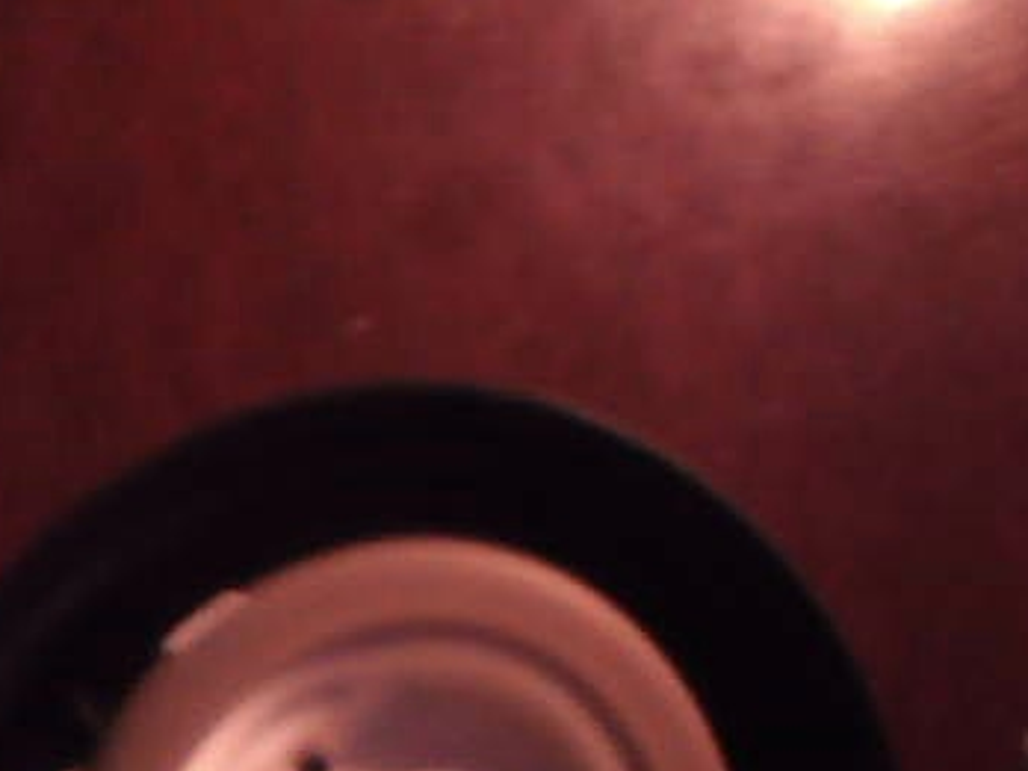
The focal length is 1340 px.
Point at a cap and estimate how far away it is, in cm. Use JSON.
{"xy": [415, 707], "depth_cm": 8.5}
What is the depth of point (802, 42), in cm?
15.5
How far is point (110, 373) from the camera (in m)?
0.12
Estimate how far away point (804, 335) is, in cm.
14.4
